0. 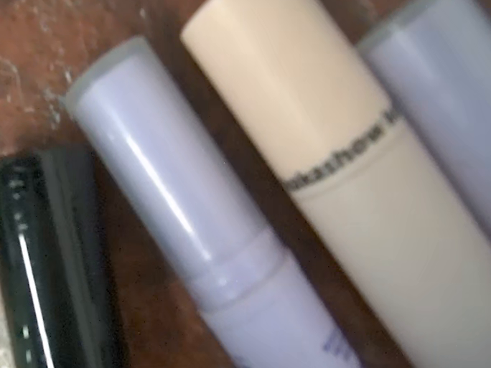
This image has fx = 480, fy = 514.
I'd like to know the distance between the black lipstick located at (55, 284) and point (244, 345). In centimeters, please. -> 3.2 centimeters
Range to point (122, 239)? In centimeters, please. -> 8.9 centimeters
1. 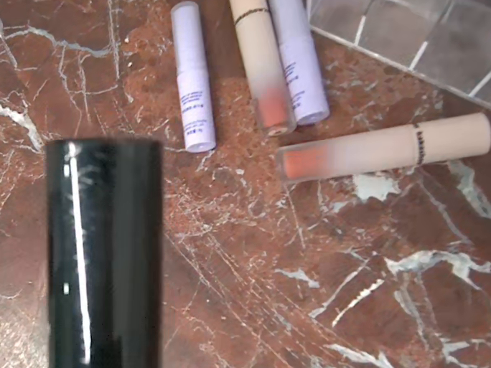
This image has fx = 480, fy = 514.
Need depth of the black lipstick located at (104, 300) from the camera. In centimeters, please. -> 7.2 centimeters
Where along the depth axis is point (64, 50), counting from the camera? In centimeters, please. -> 30.6 centimeters
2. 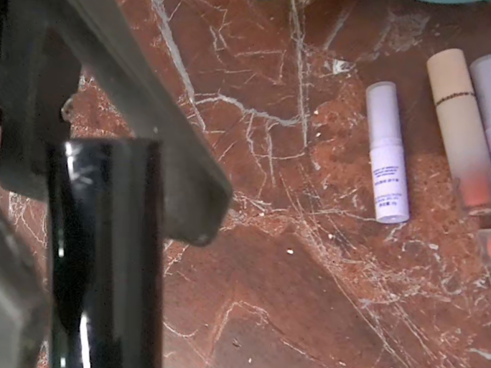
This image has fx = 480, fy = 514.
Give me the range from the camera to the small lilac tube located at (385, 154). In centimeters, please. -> 32.7 centimeters
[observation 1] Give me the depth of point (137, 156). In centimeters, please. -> 7.5 centimeters
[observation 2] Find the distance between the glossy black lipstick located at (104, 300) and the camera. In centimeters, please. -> 7.2 centimeters
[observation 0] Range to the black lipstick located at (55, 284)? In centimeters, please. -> 7.3 centimeters
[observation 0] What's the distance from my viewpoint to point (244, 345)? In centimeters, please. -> 7.9 centimeters
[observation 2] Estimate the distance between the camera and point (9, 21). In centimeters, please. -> 11.9 centimeters
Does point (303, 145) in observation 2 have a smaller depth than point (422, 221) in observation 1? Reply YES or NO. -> NO
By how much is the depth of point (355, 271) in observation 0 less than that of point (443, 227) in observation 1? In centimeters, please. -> 19.1 centimeters
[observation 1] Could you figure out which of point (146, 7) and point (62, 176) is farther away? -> point (146, 7)
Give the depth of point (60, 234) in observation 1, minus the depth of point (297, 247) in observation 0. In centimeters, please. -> -2.1 centimeters
